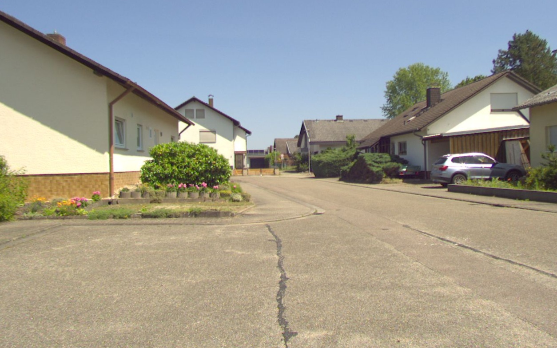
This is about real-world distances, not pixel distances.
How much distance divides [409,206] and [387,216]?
256cm

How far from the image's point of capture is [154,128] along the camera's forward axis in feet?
73.5

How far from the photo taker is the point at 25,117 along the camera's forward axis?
15.2 metres

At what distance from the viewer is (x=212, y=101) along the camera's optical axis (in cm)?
5737

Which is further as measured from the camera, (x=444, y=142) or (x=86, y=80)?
(x=444, y=142)

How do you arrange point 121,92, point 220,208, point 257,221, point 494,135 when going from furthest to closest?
point 494,135 > point 121,92 > point 220,208 > point 257,221

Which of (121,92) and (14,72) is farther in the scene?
(121,92)

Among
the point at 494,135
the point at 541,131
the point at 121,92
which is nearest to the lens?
the point at 121,92

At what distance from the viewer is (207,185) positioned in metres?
16.5

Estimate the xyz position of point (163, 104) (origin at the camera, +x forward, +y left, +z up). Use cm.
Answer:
(1972, 512, 303)

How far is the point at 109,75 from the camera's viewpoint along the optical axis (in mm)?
14749

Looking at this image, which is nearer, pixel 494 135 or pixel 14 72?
pixel 14 72

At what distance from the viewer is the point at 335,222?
36.9 ft

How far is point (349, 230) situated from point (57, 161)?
10.8 m

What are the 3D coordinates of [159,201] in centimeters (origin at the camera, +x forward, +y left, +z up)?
(1552, 413, -91)

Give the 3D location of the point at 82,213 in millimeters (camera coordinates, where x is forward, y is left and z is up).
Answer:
(12530, 5483, -1057)

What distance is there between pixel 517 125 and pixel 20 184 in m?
28.1

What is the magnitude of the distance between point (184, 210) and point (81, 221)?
9.93ft

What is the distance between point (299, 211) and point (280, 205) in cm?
198

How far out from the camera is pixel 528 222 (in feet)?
33.4

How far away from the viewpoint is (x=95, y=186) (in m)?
15.4

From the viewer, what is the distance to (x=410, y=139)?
31.6 meters

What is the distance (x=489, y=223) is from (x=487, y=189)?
27.9 ft
